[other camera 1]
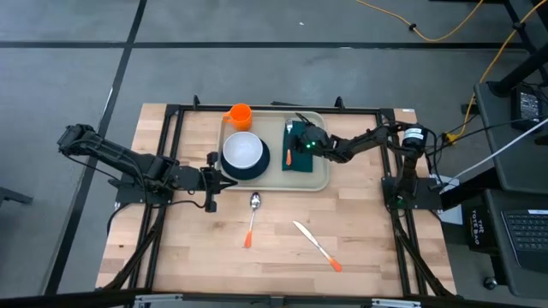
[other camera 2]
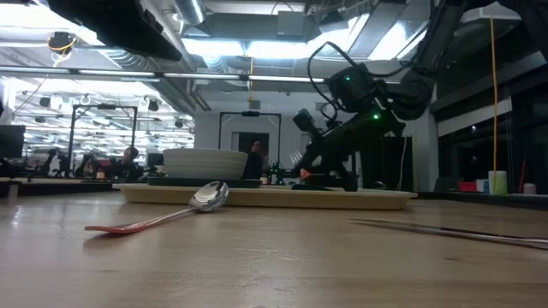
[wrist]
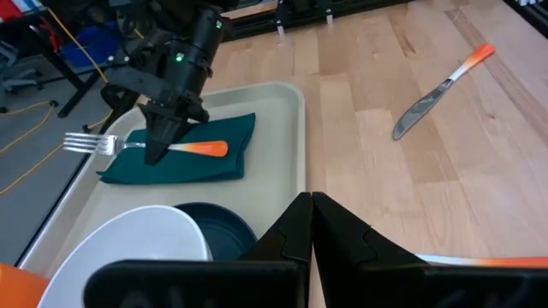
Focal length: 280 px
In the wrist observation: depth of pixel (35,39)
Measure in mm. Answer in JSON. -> {"result_mm": 2399}
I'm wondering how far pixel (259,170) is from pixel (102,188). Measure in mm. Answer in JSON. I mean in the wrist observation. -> {"result_mm": 257}
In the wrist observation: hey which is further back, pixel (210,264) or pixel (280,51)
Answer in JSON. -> {"result": "pixel (280,51)"}
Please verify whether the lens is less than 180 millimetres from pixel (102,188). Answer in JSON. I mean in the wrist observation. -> {"result": false}
